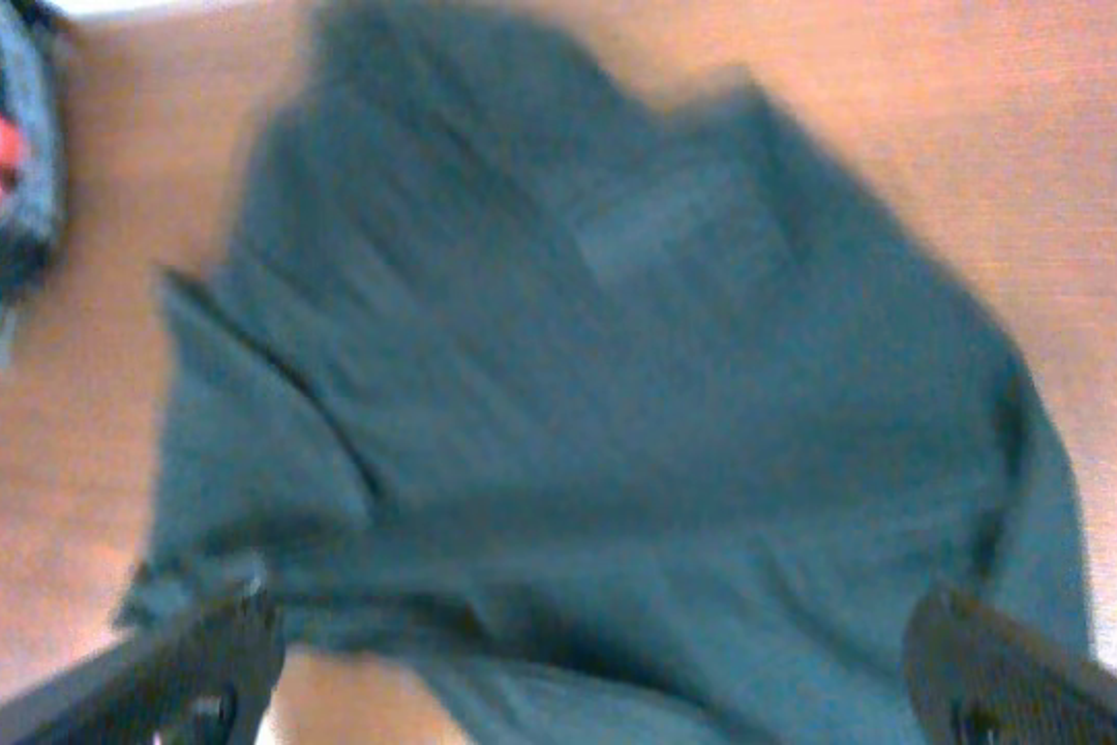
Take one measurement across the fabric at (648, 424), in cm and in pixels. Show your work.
Physical span ≈ 58.0 cm
Endpoints: (168, 279), (1080, 555)
Apparent span = sqrt((1080 - 168)^2 + (555 - 279)^2) = 953 px
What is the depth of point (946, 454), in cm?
31.3
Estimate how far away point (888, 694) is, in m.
0.31
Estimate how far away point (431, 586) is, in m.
0.39
